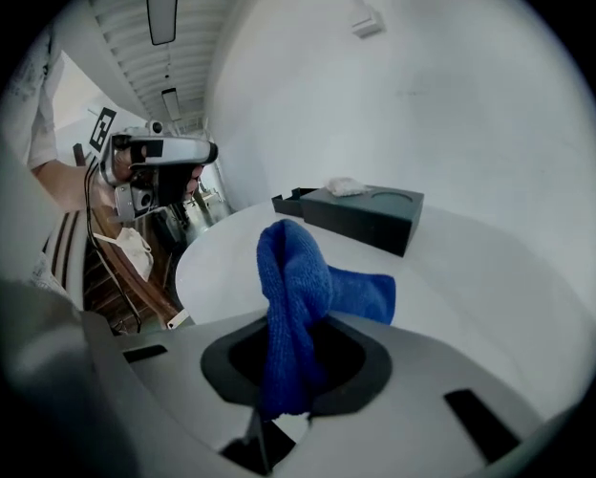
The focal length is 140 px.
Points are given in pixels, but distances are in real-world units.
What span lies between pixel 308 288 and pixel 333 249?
18.7cm

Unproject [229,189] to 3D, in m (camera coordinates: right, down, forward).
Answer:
(-1.352, -0.973, 2.625)

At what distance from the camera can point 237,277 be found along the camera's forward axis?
0.239 metres

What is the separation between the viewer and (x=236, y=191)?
2.188m

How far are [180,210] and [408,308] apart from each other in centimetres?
418.1

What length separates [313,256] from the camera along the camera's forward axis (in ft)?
0.316

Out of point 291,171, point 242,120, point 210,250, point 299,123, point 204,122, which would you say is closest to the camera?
point 210,250

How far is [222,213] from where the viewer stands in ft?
10.323

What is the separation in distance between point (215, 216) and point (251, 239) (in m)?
3.327

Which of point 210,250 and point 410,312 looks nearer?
point 410,312

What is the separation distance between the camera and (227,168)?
6.780 feet

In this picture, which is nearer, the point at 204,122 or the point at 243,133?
the point at 243,133

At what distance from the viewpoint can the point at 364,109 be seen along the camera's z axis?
1.103 feet

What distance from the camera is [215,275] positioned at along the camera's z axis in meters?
0.252

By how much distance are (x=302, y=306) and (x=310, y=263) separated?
0.027 metres

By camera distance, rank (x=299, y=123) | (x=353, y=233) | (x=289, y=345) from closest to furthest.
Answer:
1. (x=289, y=345)
2. (x=353, y=233)
3. (x=299, y=123)

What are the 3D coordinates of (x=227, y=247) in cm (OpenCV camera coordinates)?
(-17.4, 2.0, 33.7)

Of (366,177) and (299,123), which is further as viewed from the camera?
(299,123)

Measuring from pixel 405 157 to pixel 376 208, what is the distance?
276mm

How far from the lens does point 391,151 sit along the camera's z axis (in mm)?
348

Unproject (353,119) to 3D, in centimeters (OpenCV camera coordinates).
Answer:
(18.7, -39.7, 38.4)

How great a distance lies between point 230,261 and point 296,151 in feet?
2.159

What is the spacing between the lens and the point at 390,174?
38.5 cm
